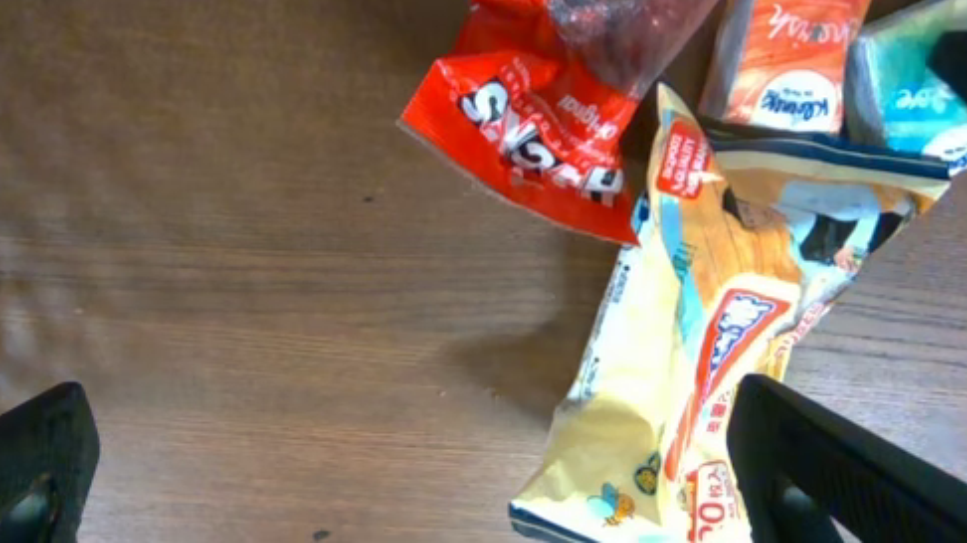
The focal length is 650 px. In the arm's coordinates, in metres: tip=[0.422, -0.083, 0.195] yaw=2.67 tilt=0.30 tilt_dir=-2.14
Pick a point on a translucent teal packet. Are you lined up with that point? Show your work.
Translucent teal packet: pixel (908, 116)
Spot straight below the gripper: (403, 190)
Offset right in the picture ≈ 0.212 m
Offset up in the picture ≈ 0.036 m
Picture right, in the arm's axes = (cos(yaw), sin(yaw)) = (cos(2.67), sin(2.67)) = (-0.891, 0.454)
Picture up, in the arm's axes = (-sin(yaw), cos(yaw)) = (-0.454, -0.891)
Move = offset right × picture right + offset up × picture up = 0.212 × (-0.891, 0.454) + 0.036 × (-0.454, -0.891) = (-0.205, 0.064) m
New position = tip + move = (0.422, -0.083) + (-0.205, 0.064) = (0.217, -0.019) m
Length of the move = √((-0.205)² + 0.064²) = 0.215 m
Lined up (within 0.02 m)? 0.215 ≥ 0.02, so no
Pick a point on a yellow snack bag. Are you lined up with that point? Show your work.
Yellow snack bag: pixel (767, 211)
Spot straight below the gripper: (403, 190)
Offset right in the picture ≈ 0.135 m
Offset up in the picture ≈ 0.002 m
Picture right, in the arm's axes = (cos(yaw), sin(yaw)) = (cos(2.67), sin(2.67)) = (-0.891, 0.454)
Picture up, in the arm's axes = (-sin(yaw), cos(yaw)) = (-0.454, -0.891)
Move = offset right × picture right + offset up × picture up = 0.135 × (-0.891, 0.454) + 0.002 × (-0.454, -0.891) = (-0.121, 0.060) m
New position = tip + move = (0.422, -0.083) + (-0.121, 0.060) = (0.301, -0.023) m
Length of the move = √((-0.121)² + 0.060²) = 0.135 m
Lined up (within 0.02 m)? 0.135 ≥ 0.02, so no
